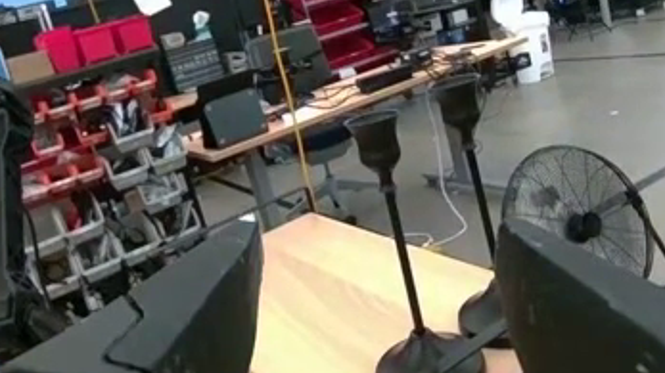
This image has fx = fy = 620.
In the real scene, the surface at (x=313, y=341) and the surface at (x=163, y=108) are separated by 210 centimetres, point to point.
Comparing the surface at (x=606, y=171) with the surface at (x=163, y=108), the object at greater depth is the surface at (x=163, y=108).
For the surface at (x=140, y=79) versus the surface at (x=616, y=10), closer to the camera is the surface at (x=140, y=79).
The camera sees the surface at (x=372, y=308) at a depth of 50 centimetres.
